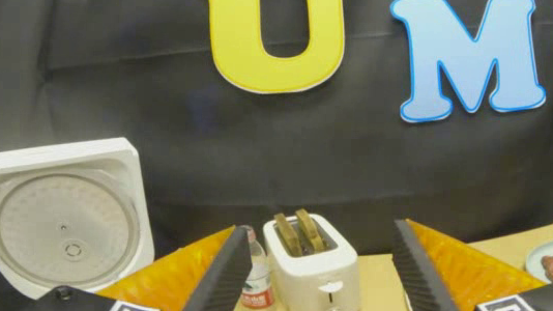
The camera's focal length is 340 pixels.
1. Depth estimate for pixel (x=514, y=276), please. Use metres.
Roughly 0.085 m from the viewpoint.
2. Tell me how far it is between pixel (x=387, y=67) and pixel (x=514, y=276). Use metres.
0.667 m
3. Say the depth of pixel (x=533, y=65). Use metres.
Estimated at 0.588 m.
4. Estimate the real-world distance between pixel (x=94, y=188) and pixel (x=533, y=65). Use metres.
Looks like 0.914 m.
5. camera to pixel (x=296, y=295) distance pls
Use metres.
About 0.542 m.
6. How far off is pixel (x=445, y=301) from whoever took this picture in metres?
Around 0.084 m.
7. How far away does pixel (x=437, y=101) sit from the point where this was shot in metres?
0.669 m or so.
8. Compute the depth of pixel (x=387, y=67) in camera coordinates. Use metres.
Approximately 0.672 m.
